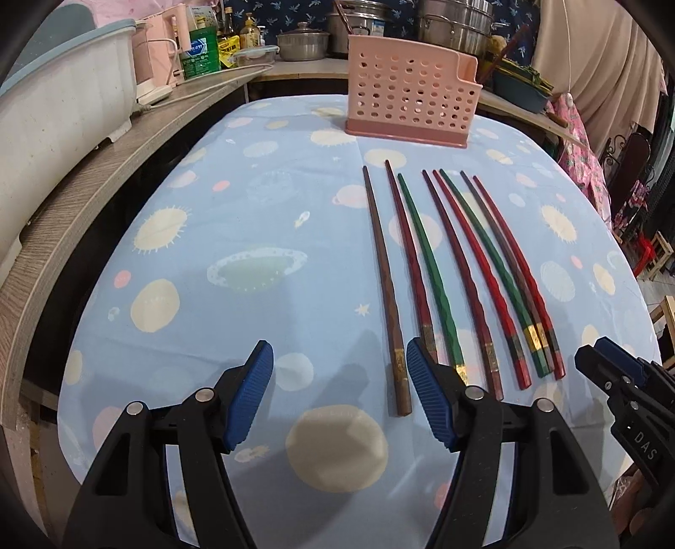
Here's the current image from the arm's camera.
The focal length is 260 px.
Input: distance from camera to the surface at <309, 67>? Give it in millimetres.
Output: The surface at <309, 67> lies at roughly 558mm from the camera.
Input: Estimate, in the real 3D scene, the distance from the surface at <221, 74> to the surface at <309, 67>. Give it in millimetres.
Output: Taking depth into account, the surface at <221, 74> and the surface at <309, 67> are 250mm apart.
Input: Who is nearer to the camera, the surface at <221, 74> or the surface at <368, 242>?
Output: Between the surface at <221, 74> and the surface at <368, 242>, the lens is nearest to the surface at <368, 242>.
